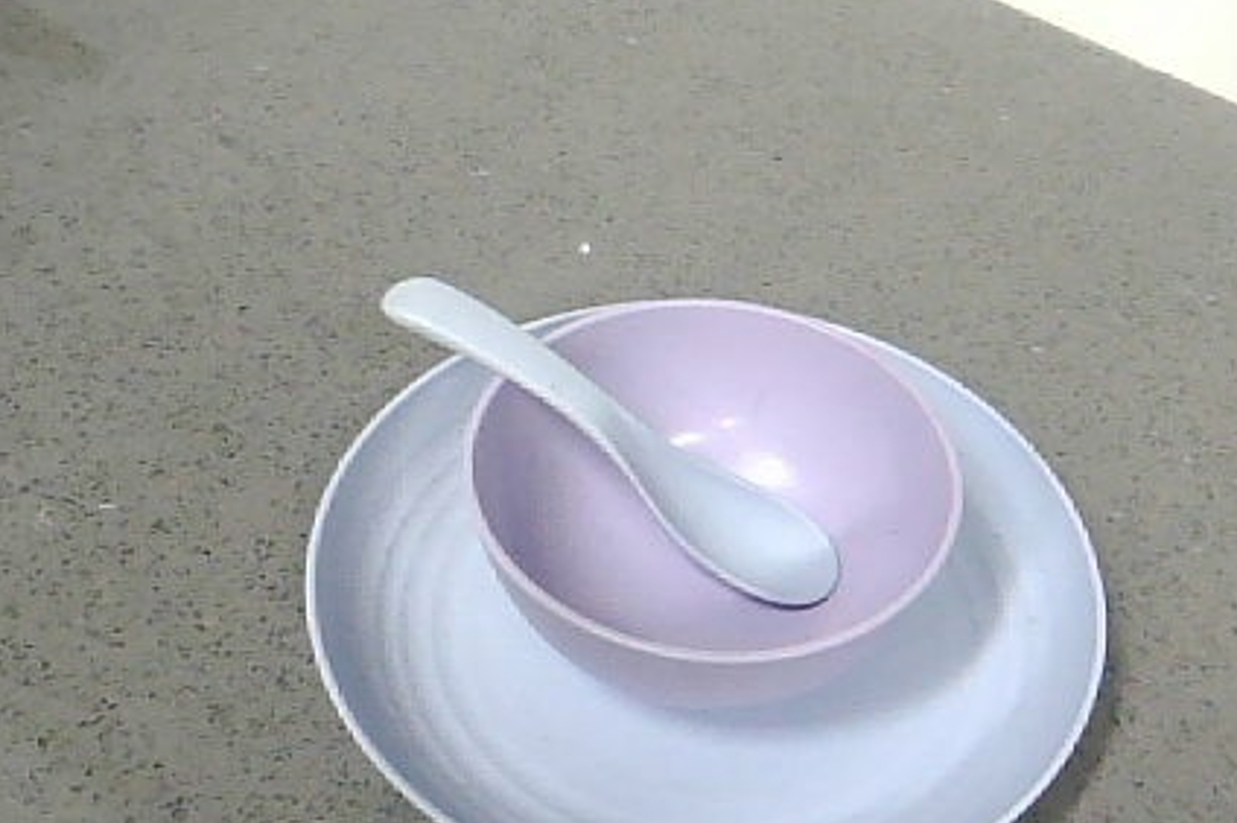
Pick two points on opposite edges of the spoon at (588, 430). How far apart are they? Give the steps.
Actual size ≈ 14.9 cm
Edges: (385, 294), (829, 591)
Apparent size = √((829 − 385)² + (591 − 294)²) = 534 px
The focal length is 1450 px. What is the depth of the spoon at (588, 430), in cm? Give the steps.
Depth = focal length × actual size ÷ apparent size = 1450 × 14.9 ÷ 534 = 40.5 cm
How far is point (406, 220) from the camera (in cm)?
54.3
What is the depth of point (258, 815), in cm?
37.6
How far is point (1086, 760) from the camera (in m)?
0.416
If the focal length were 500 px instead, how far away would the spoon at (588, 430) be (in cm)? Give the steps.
Depth = focal length × actual size ÷ apparent size = 500 × 14.9 ÷ 534 = 14.0 cm
